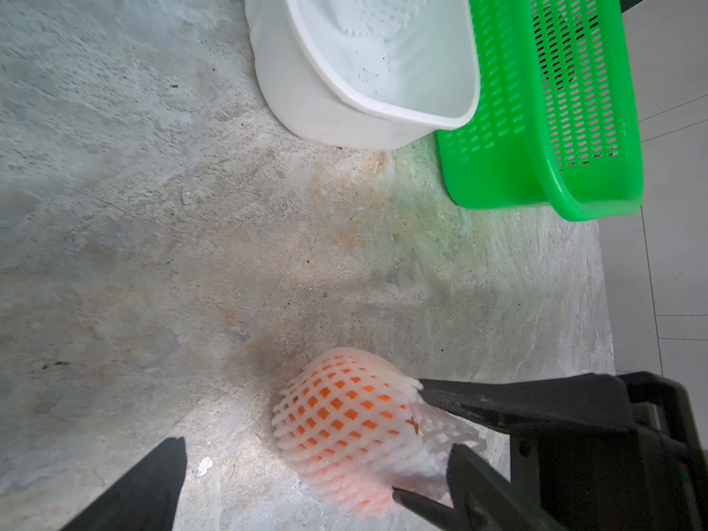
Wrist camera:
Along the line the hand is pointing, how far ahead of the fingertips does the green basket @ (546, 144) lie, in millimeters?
144

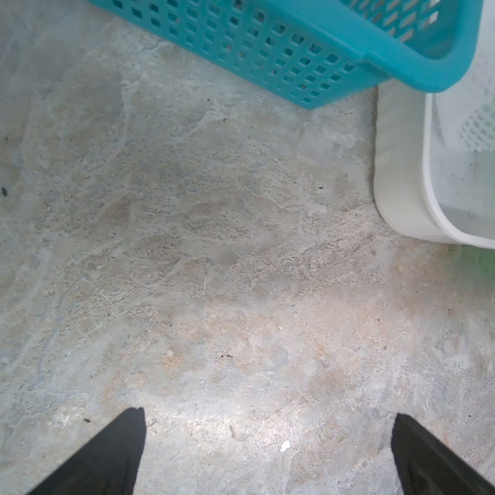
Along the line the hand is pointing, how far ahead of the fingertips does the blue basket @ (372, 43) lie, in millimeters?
81

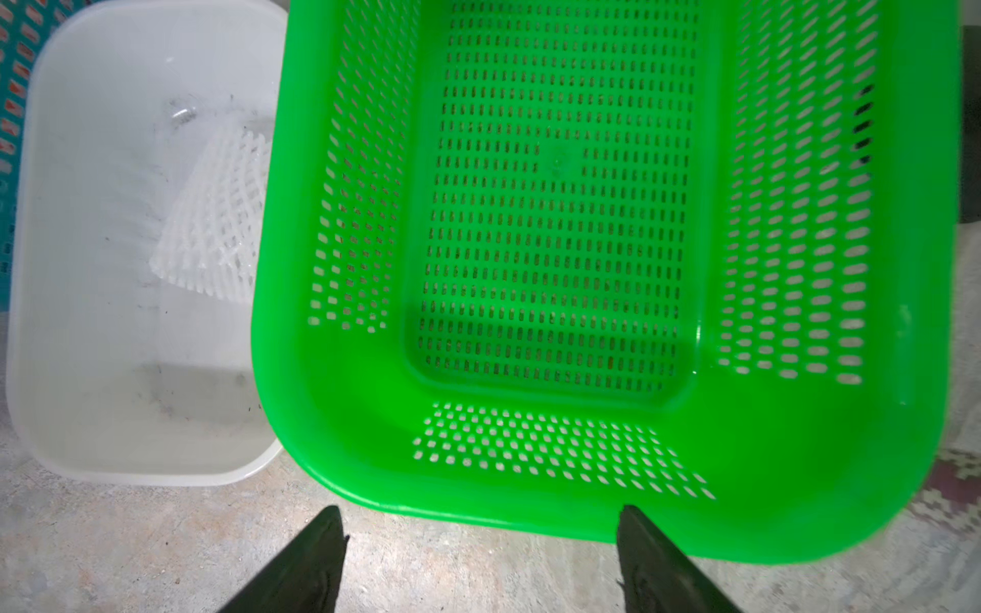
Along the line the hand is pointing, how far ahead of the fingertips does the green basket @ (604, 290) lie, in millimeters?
148

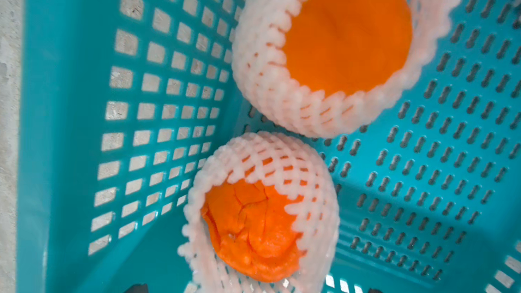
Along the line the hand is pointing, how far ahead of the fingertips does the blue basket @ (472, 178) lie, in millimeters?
66

